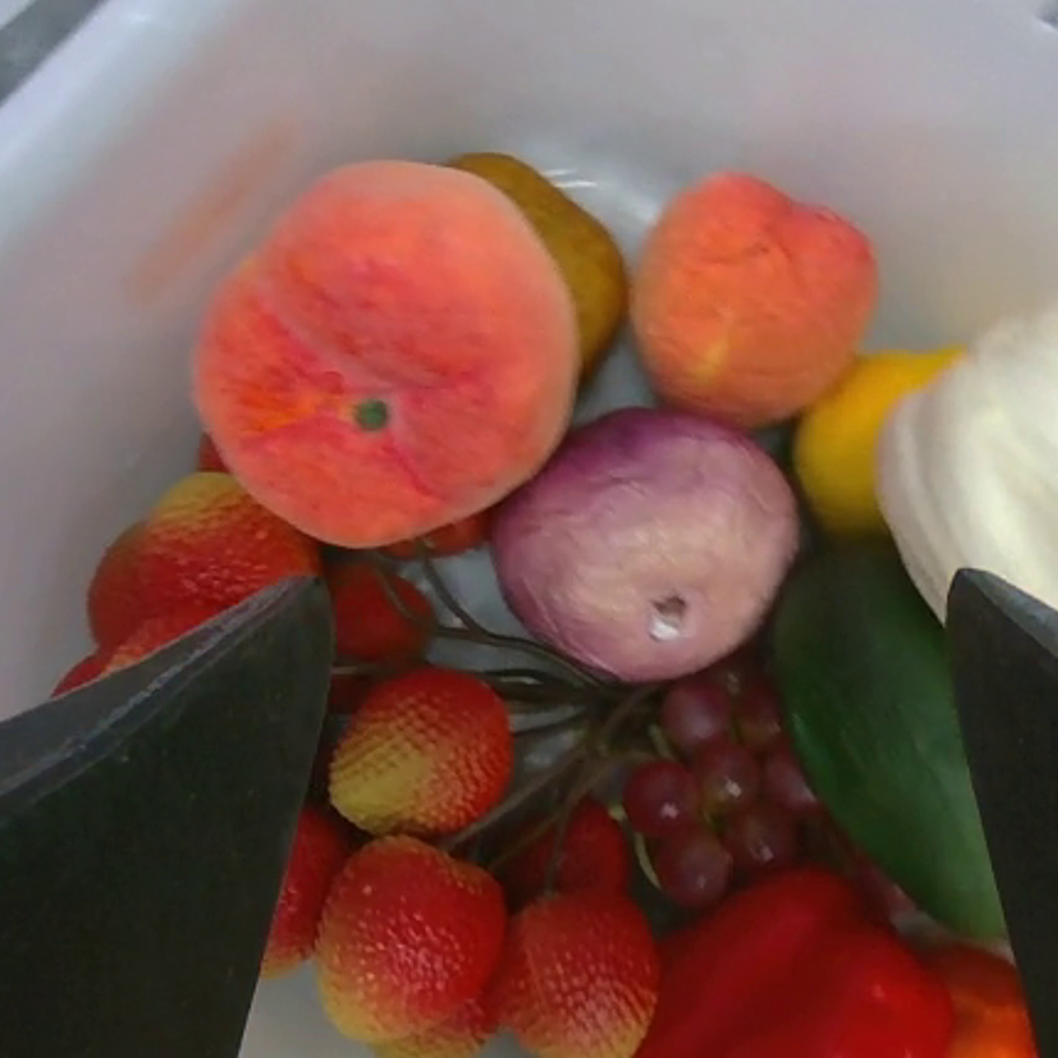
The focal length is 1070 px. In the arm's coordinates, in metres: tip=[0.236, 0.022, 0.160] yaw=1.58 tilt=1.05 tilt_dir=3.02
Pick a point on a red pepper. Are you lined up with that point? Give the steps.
Red pepper: pixel (795, 985)
Going straight down, the gripper lands at: (541, 616)
Offset right in the picture ≈ 0.053 m
Offset up in the picture ≈ -0.080 m
Picture right, in the arm's axes = (cos(yaw), sin(yaw)) = (cos(1.58), sin(1.58)) = (-0.009, 1.000)
Picture up, in the arm's axes = (-sin(yaw), cos(yaw)) = (-1.000, -0.009)
Move = offset right · picture right + offset up · picture up = 0.053 · (-0.009, 1.000) + (-0.080) · (-1.000, -0.009) = (0.080, 0.054) m
Goal = tip + move = (0.236, 0.022) + (0.080, 0.054) = (0.316, 0.076) m
Distance to move = √(0.080² + 0.054²) = 0.097 m
Lined up (within 0.02 m)? 0.097 ≥ 0.02, so no
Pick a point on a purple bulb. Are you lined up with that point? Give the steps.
Purple bulb: pixel (645, 542)
Going straight down, the gripper lands at: (541, 616)
Offset right in the picture ≈ 0.021 m
Offset up in the picture ≈ 0.016 m
Picture right, in the arm's axes = (cos(yaw), sin(yaw)) = (cos(1.58), sin(1.58)) = (-0.009, 1.000)
Picture up, in the arm's axes = (-sin(yaw), cos(yaw)) = (-1.000, -0.009)
Move = offset right · picture right + offset up · picture up = 0.021 · (-0.009, 1.000) + 0.016 · (-1.000, -0.009) = (-0.016, 0.021) m
Goal = tip + move = (0.236, 0.022) + (-0.016, 0.021) = (0.220, 0.043) m
Distance to move = √((-0.016)² + 0.021²) = 0.026 m
Lined up (within 0.02 m)? 0.026 ≥ 0.02, so no
